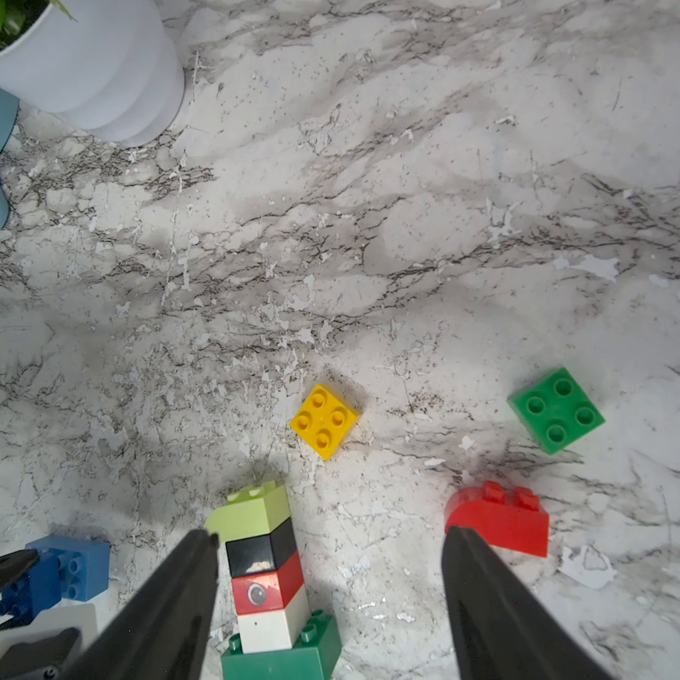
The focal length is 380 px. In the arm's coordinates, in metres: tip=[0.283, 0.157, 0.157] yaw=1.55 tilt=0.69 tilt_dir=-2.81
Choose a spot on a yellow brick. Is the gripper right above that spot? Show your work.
Yellow brick: pixel (324, 420)
Spot straight below the gripper: (389, 469)
Gap right in the image ≈ -0.037 m
Gap up in the image ≈ 0.028 m
Image right, in the arm's axes = (cos(yaw), sin(yaw)) = (cos(1.55), sin(1.55)) = (0.021, 1.000)
Image up, in the arm's axes = (-sin(yaw), cos(yaw)) = (-1.000, 0.021)
Move = gap right · image right + gap up · image up = -0.037 · (0.021, 1.000) + 0.028 · (-1.000, 0.021) = (-0.029, -0.036) m
New position = tip + move = (0.283, 0.157) + (-0.029, -0.036) = (0.254, 0.121) m
Distance to move = √((-0.029)² + (-0.036)²) = 0.046 m
Lined up (within 0.02 m)? 0.046 ≥ 0.02, so no
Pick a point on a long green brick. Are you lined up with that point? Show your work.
Long green brick: pixel (284, 657)
Spot straight below the gripper: (389, 469)
Gap right in the image ≈ -0.057 m
Gap up in the image ≈ -0.093 m
Image right, in the arm's axes = (cos(yaw), sin(yaw)) = (cos(1.55), sin(1.55)) = (0.021, 1.000)
Image up, in the arm's axes = (-sin(yaw), cos(yaw)) = (-1.000, 0.021)
Move = gap right · image right + gap up · image up = -0.057 · (0.021, 1.000) + (-0.093) · (-1.000, 0.021) = (0.092, -0.059) m
New position = tip + move = (0.283, 0.157) + (0.092, -0.059) = (0.375, 0.098) m
Distance to move = √(0.092² + (-0.059)²) = 0.109 m
Lined up (within 0.02 m)? 0.109 ≥ 0.02, so no
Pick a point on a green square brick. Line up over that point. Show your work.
Green square brick: pixel (557, 411)
Spot straight below the gripper: (389, 469)
Gap right in the image ≈ 0.091 m
Gap up in the image ≈ 0.033 m
Image right, in the arm's axes = (cos(yaw), sin(yaw)) = (cos(1.55), sin(1.55)) = (0.021, 1.000)
Image up, in the arm's axes = (-sin(yaw), cos(yaw)) = (-1.000, 0.021)
Move = gap right · image right + gap up · image up = 0.091 · (0.021, 1.000) + 0.033 · (-1.000, 0.021) = (-0.031, 0.092) m
New position = tip + move = (0.283, 0.157) + (-0.031, 0.092) = (0.252, 0.249) m
Distance to move = √((-0.031)² + 0.092²) = 0.097 m
Already lined up (within 0.02 m)? 0.097 ≥ 0.02, so no
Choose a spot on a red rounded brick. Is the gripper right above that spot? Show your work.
Red rounded brick: pixel (501, 520)
Spot straight below the gripper: (389, 469)
Gap right in the image ≈ 0.059 m
Gap up in the image ≈ -0.018 m
Image right, in the arm's axes = (cos(yaw), sin(yaw)) = (cos(1.55), sin(1.55)) = (0.021, 1.000)
Image up, in the arm's axes = (-sin(yaw), cos(yaw)) = (-1.000, 0.021)
Move = gap right · image right + gap up · image up = 0.059 · (0.021, 1.000) + (-0.018) · (-1.000, 0.021) = (0.019, 0.059) m
New position = tip + move = (0.283, 0.157) + (0.019, 0.059) = (0.302, 0.216) m
Distance to move = √(0.019² + 0.059²) = 0.062 m
Lined up (within 0.02 m)? 0.062 ≥ 0.02, so no
